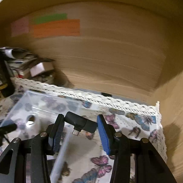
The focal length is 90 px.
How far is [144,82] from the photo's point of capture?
317mm

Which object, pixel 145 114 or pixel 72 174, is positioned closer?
pixel 72 174

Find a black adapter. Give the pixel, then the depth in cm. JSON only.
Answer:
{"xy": [80, 121], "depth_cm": 11.6}

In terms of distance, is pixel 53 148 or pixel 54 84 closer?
pixel 53 148

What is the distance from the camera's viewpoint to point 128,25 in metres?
0.219

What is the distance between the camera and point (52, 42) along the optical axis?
0.302 meters

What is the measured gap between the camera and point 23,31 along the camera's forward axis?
0.902 ft

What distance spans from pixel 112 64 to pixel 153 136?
275 millimetres

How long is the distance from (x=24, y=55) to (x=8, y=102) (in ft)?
0.692

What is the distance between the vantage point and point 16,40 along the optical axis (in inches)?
12.05

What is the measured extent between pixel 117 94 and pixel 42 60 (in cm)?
32.9

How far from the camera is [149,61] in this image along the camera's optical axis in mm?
268

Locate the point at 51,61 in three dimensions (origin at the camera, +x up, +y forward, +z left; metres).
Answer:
(0.127, 0.354, 0.163)

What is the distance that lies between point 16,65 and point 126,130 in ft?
1.427

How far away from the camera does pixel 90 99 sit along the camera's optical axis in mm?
310

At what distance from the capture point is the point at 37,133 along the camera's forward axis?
0.176 metres

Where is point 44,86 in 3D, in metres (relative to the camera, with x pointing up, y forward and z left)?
(0.021, 0.303, 0.168)

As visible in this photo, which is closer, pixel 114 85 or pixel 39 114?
pixel 39 114
